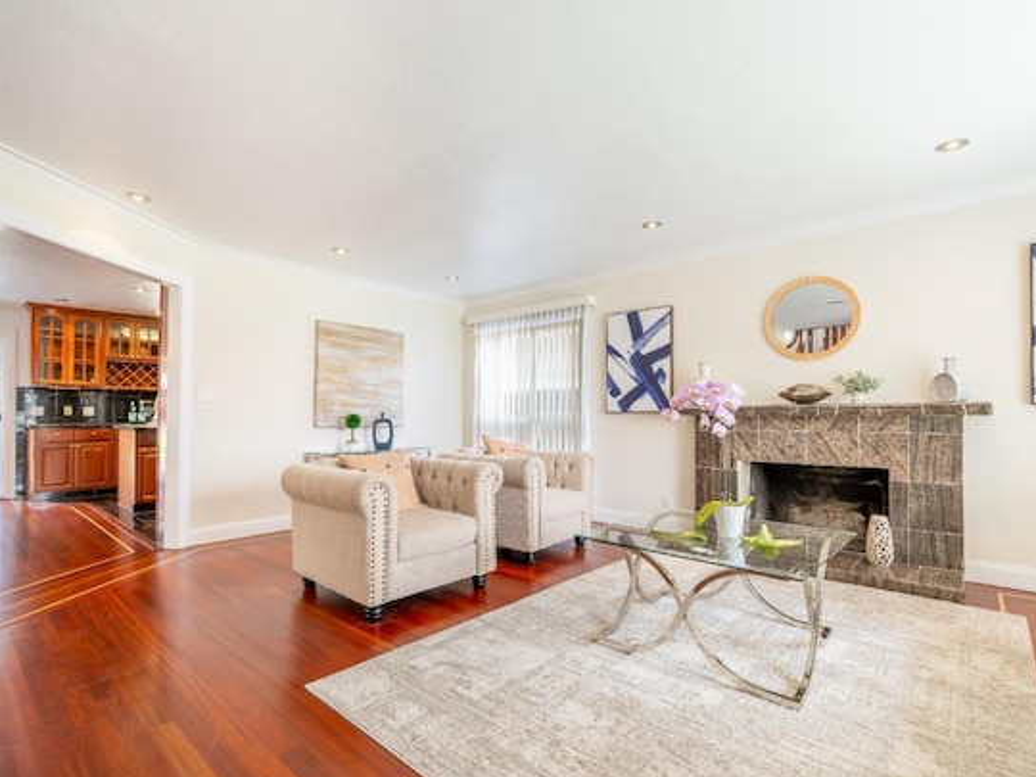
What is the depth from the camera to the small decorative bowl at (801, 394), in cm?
375.8
